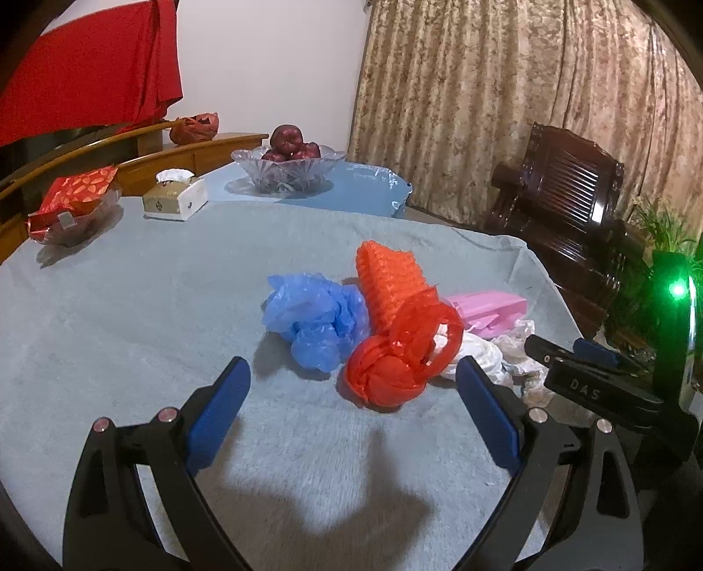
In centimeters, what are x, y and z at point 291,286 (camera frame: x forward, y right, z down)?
(19.4, -4.5, -0.1)

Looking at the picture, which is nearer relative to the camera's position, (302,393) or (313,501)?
(313,501)

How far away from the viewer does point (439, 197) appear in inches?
80.07

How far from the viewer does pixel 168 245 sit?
326 millimetres

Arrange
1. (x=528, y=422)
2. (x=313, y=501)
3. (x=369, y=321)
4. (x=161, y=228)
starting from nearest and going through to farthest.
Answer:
1. (x=528, y=422)
2. (x=313, y=501)
3. (x=369, y=321)
4. (x=161, y=228)

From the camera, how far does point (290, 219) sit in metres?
0.40

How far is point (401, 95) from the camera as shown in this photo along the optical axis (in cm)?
178.8

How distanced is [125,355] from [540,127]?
6.696ft

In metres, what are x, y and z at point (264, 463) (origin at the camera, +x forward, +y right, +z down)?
(0.134, -0.055, 0.108)

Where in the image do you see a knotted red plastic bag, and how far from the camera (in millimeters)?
[398, 360], 156 millimeters

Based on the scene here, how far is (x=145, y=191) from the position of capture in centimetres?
81.8

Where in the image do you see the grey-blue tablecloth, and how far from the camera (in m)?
(132, 330), 0.196 m

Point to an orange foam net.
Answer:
[391, 281]

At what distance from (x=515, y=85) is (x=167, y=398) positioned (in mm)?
2227

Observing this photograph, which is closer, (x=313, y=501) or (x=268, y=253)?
(x=313, y=501)

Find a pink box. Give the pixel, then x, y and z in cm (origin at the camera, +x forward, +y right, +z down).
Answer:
(490,310), at (22.7, 12.6, 2.1)

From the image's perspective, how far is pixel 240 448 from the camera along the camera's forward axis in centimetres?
13.9

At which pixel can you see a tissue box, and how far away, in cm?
(176, 200), 37.3 cm

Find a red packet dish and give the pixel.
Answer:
[73, 207]

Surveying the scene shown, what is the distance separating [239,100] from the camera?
4.140 feet

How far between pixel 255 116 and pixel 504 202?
5.158 ft

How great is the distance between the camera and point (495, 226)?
110.6cm

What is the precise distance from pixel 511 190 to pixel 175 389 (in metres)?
1.35
